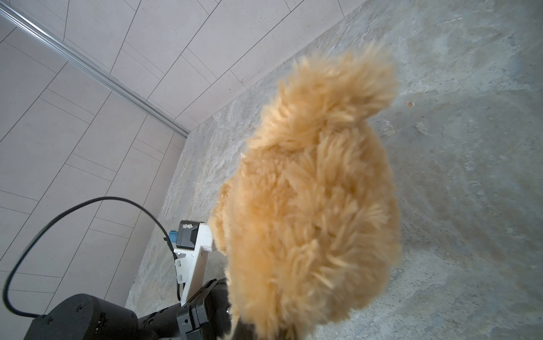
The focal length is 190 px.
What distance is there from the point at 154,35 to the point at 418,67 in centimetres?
66.5

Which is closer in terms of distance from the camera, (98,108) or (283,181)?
(283,181)

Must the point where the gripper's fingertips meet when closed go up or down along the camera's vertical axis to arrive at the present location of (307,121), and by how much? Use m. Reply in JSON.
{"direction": "up", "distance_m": 0.070}

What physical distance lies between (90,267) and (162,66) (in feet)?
2.15

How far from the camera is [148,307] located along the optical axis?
493 millimetres

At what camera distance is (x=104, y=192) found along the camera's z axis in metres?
0.67

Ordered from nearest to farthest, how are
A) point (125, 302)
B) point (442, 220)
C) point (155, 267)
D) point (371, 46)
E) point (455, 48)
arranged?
point (442, 220)
point (455, 48)
point (371, 46)
point (155, 267)
point (125, 302)

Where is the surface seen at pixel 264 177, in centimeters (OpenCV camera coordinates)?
(0.1, -0.2, 7.2)

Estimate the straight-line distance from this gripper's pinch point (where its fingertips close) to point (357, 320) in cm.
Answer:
17.0

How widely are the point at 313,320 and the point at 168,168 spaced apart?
890 millimetres

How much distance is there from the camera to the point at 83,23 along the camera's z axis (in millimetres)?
569

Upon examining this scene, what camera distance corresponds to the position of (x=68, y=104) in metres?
0.64

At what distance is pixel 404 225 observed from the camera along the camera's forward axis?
206mm

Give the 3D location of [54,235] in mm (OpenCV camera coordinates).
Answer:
(-613, 142, 565)

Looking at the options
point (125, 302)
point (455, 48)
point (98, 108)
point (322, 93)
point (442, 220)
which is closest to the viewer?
point (322, 93)

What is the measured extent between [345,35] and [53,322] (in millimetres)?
602

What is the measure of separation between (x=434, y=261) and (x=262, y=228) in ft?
0.67

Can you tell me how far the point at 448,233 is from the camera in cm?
18.2

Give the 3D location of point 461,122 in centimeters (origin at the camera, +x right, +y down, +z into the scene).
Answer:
(22.0, -6.3, 21.0)

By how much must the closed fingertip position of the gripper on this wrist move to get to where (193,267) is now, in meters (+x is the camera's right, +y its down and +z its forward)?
(-0.082, 0.045, 0.139)

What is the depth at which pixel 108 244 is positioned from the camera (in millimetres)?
650

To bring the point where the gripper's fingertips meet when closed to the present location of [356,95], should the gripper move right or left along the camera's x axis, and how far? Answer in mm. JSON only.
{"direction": "right", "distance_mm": 33}

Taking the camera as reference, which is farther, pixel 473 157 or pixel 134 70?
pixel 134 70

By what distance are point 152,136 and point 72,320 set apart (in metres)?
0.76

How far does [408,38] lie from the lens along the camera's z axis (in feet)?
0.97

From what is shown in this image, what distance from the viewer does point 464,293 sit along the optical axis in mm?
161

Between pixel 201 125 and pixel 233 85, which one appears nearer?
pixel 233 85
